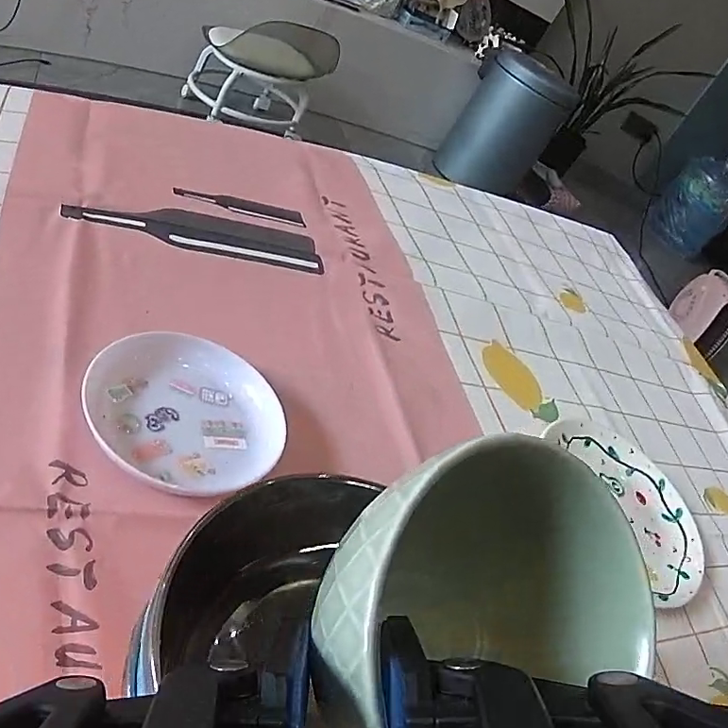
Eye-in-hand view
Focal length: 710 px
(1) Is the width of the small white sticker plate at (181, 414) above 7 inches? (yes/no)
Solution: no
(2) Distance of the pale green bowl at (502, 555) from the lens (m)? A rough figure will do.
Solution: 0.18 meters
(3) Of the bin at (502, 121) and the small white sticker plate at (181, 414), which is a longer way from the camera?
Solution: the bin
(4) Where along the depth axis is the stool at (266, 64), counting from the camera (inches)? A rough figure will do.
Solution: 52 inches
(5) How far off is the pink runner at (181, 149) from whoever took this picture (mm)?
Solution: 493 millimeters
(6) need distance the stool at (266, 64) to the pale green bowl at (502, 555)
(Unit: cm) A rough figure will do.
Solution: 146 centimeters
